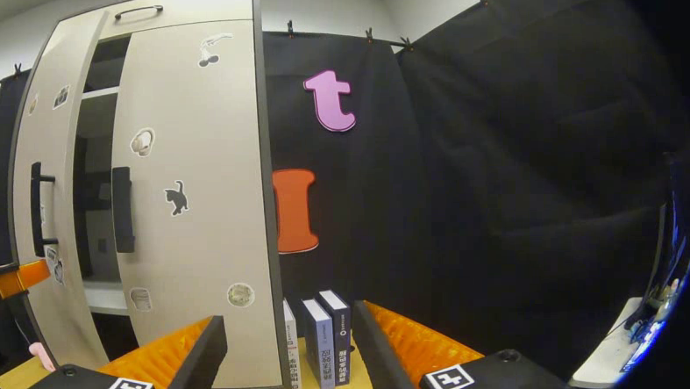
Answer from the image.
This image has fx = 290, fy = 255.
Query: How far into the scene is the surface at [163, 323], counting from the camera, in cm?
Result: 33.9 cm
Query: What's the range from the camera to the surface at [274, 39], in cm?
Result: 102.2 cm
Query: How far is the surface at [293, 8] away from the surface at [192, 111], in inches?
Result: 54.4 in
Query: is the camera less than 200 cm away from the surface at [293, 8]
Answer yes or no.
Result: Yes
